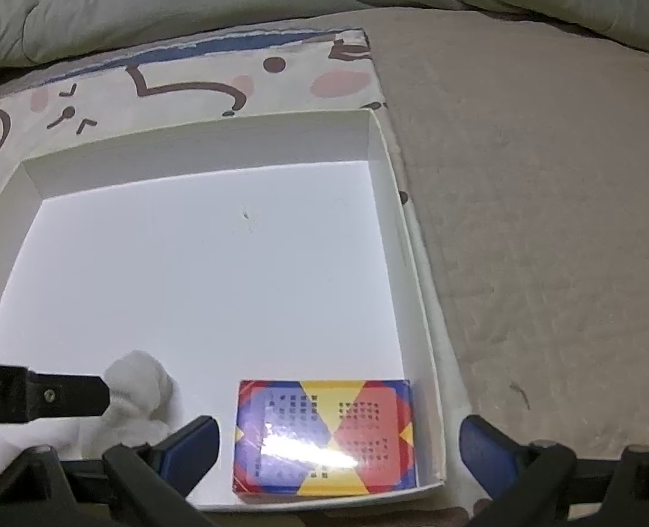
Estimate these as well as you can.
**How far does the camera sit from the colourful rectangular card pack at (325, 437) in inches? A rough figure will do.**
8

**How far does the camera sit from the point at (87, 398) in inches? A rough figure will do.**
6

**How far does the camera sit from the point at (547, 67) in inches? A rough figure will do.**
20

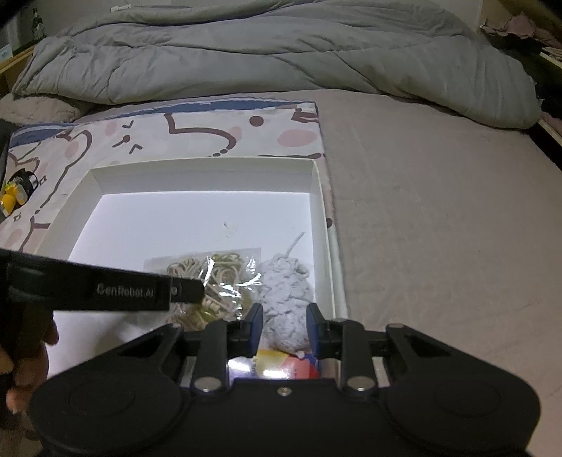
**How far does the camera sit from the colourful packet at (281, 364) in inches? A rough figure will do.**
7

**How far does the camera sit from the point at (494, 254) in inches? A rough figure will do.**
11

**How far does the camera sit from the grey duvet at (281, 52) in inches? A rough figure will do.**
21

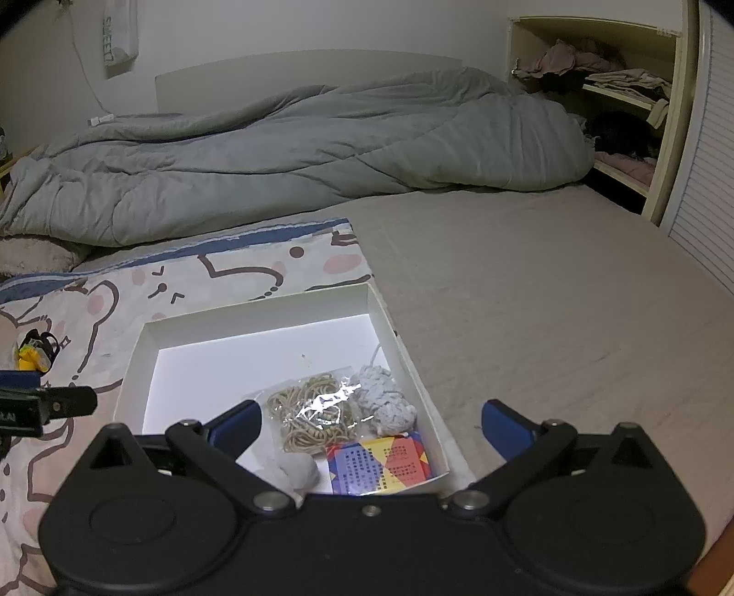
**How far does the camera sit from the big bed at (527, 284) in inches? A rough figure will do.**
21

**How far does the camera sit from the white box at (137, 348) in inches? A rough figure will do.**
14

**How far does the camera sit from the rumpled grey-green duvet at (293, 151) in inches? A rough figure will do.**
28

